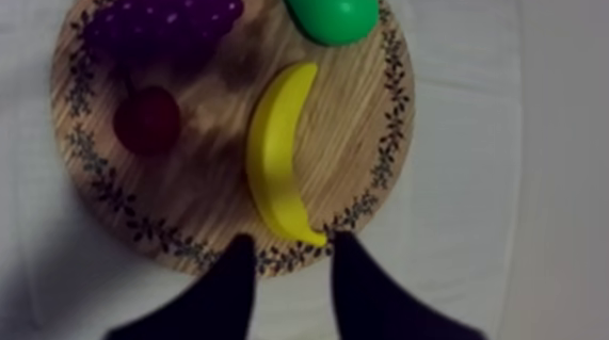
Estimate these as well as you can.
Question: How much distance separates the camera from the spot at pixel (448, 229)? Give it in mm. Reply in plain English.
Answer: The estimated depth of the spot at pixel (448, 229) from the camera is 417 millimetres.

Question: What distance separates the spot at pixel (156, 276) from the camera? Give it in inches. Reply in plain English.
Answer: In camera coordinates, the spot at pixel (156, 276) has a depth of 11.6 inches.

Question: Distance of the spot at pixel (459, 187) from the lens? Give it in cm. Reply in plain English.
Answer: The depth of the spot at pixel (459, 187) is 41.8 centimetres.

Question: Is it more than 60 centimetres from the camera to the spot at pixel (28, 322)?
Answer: no

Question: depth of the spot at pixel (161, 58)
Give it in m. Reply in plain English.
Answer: Measured from the camera, the spot at pixel (161, 58) is 0.283 metres away.

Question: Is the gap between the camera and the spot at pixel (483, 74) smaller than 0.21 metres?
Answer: no

